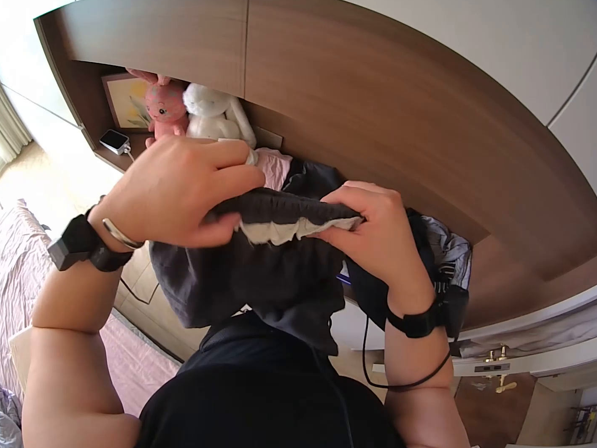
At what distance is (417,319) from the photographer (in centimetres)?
28.3

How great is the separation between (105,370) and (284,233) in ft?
0.998

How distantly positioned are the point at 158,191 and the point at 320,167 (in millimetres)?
698

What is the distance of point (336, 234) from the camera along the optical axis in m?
0.283

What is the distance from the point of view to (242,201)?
24.2 centimetres

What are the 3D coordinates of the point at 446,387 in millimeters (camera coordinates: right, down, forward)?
(226, 238, 280)

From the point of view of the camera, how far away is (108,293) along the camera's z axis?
24.8cm

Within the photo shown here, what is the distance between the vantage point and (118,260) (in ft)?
0.696

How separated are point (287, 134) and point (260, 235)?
2.093ft

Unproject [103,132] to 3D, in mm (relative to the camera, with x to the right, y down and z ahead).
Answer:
(-816, -397, 817)

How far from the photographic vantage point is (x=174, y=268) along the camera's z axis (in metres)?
0.348

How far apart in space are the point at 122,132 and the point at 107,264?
37.37 inches

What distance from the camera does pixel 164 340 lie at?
1.339m

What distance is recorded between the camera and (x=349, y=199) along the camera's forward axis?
0.872 ft

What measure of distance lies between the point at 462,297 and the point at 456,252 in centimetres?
61.5

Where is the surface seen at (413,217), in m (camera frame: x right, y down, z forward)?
(0.364, -0.023, 0.760)

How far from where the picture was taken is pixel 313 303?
1.348 ft

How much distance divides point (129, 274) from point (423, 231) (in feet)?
5.140
